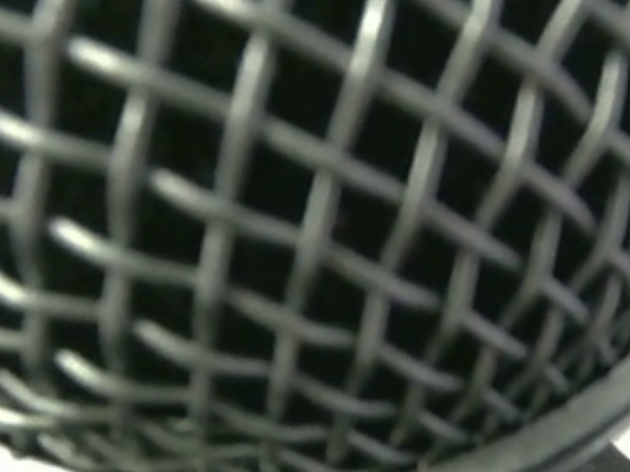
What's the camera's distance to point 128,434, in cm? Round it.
Close to 6 cm.
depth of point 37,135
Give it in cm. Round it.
About 5 cm.
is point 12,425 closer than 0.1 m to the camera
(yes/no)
Yes
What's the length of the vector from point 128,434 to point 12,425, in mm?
It's about 8 mm.
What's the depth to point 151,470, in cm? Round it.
Point 151,470 sits about 6 cm away.
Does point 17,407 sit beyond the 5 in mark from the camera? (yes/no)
No
